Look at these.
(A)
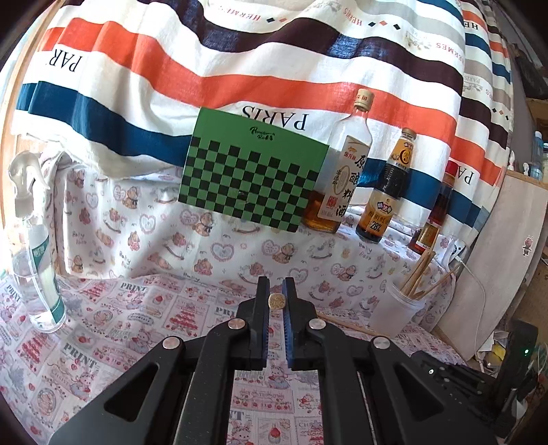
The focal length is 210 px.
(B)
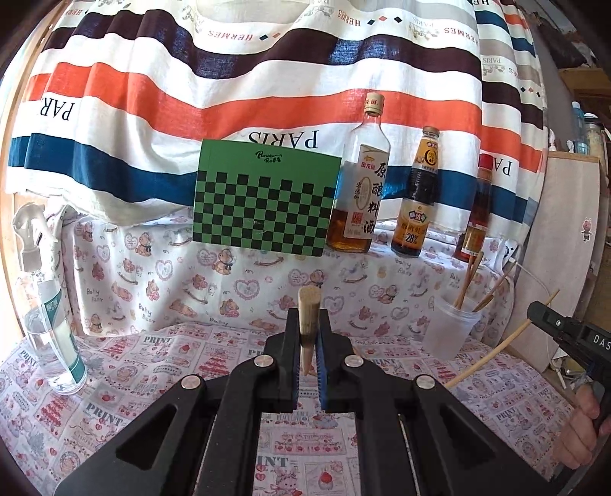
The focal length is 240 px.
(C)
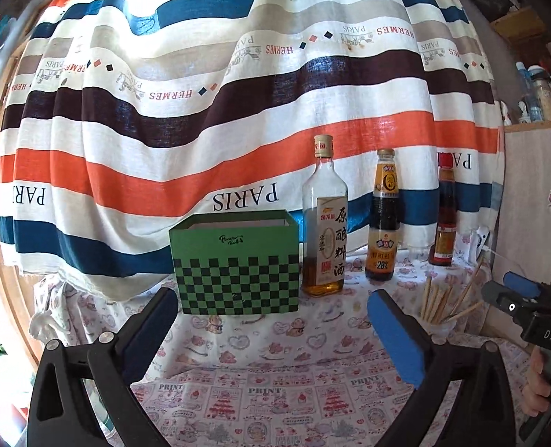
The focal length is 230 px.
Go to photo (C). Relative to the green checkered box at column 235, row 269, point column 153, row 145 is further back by 6.1 cm.
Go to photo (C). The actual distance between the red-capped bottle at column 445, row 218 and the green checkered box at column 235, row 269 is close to 44.3 cm.
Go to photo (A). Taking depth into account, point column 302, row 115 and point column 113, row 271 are 45.7 cm apart.
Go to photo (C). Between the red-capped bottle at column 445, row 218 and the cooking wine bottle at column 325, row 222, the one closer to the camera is the cooking wine bottle.
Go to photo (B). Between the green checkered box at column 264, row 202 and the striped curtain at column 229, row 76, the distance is 25.4 cm.
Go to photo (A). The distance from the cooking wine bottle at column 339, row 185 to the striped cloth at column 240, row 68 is 24.6 cm.
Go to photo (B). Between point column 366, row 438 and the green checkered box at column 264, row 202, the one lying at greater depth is the green checkered box at column 264, row 202.
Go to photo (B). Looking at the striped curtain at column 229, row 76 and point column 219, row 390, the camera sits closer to point column 219, row 390.
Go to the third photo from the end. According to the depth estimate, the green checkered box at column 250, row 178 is 26.3 cm from the camera.
